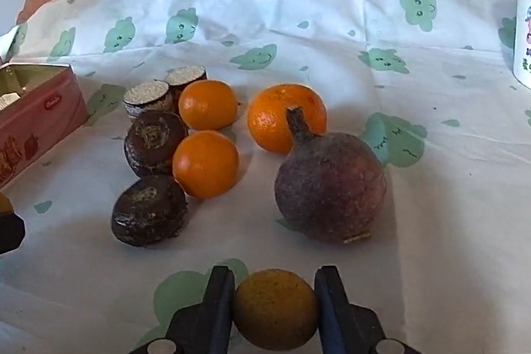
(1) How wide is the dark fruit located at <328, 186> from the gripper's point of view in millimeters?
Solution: Roughly 45 mm
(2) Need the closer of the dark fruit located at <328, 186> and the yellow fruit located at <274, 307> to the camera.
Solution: The yellow fruit
